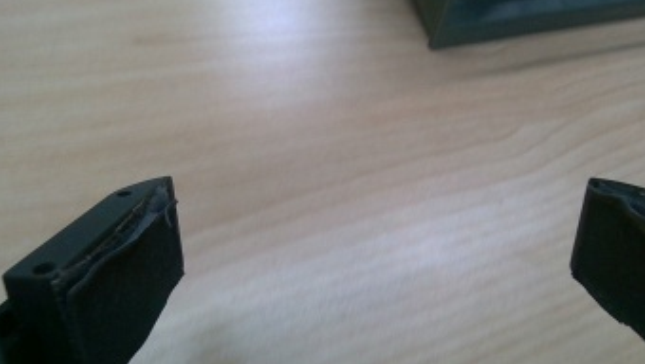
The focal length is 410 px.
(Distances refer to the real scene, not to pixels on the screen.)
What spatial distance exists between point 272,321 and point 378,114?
97 mm

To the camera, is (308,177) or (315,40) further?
(315,40)

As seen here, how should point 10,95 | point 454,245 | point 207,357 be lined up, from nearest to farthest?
1. point 207,357
2. point 454,245
3. point 10,95

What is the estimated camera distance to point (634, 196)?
0.247 ft

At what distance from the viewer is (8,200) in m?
0.143

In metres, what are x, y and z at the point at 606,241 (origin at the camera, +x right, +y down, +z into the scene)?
(0.056, 0.012, 0.079)

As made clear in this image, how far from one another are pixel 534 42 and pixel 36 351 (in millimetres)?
239

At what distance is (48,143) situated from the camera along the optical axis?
157mm

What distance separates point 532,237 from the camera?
14.9cm

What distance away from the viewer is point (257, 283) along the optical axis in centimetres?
13.3

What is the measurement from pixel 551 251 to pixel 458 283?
0.130ft

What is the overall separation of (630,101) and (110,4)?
0.851ft

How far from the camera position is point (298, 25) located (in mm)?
208

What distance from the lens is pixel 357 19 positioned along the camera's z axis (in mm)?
214

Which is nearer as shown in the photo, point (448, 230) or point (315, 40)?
point (448, 230)

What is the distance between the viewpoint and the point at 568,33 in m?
0.222

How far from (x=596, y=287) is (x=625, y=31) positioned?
0.705ft

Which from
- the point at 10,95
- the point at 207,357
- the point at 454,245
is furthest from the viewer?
the point at 10,95

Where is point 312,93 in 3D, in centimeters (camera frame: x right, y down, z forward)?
(-0.4, -3.9, 18.2)

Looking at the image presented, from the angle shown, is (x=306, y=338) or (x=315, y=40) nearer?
(x=306, y=338)

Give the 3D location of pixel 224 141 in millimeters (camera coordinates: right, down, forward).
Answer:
(-38, -16, 164)

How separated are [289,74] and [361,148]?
5.1 centimetres

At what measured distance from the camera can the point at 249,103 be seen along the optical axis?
0.176m
